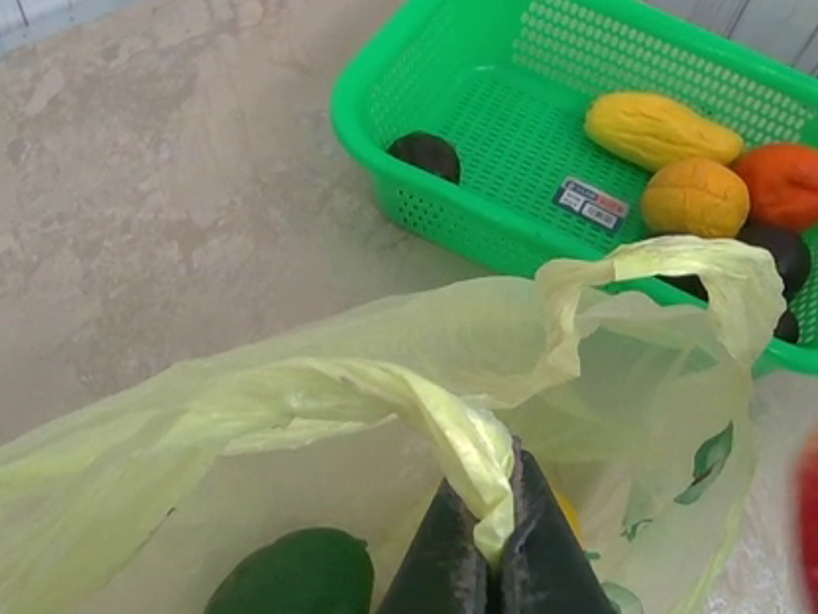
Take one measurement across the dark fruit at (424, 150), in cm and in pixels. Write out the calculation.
Physical size: about 4.7 cm
Endpoints: (397, 139), (458, 165)
Apparent size = sqrt((458 - 397)^2 + (165 - 139)^2) = 66 px
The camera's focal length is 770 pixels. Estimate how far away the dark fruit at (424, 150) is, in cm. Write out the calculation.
Distance from the camera = focal length * physical size / apparent size = 770 * 4.7 / 66 = 54.8 cm
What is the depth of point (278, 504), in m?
0.420
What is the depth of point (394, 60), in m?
0.528
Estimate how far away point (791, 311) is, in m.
0.556
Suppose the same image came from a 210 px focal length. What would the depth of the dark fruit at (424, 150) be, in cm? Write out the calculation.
Distance from the camera = focal length * physical size / apparent size = 210 * 4.7 / 66 = 15.0 cm
